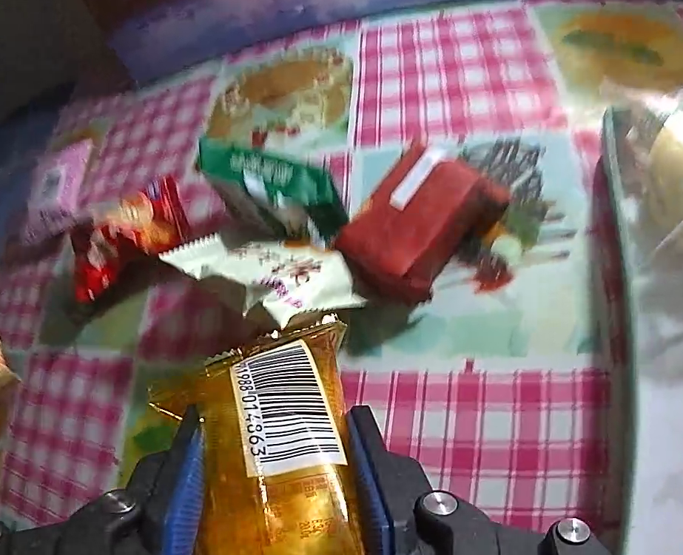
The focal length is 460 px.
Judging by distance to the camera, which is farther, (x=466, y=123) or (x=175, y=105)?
(x=175, y=105)

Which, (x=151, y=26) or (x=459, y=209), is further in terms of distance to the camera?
(x=151, y=26)

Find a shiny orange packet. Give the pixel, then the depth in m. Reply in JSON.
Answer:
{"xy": [281, 500], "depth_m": 0.093}

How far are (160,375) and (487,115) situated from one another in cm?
23.3

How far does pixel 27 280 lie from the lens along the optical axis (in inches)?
12.92

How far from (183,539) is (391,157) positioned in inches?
8.47

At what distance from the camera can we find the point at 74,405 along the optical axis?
24.7 centimetres

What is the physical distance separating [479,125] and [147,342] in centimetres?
22.7

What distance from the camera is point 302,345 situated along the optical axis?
0.411ft

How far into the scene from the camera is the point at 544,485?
0.15 m

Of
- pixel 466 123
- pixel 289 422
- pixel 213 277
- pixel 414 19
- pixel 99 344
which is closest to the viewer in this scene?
pixel 289 422

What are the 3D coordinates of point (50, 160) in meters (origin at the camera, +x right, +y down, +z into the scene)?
(-0.254, -0.109, 0.335)

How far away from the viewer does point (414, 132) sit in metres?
0.25

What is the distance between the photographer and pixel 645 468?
0.14 metres

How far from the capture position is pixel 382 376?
0.636 ft

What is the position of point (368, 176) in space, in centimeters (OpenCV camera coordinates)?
(1.5, -5.5, 24.3)

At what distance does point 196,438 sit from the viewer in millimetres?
98

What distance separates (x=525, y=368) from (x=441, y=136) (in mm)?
132
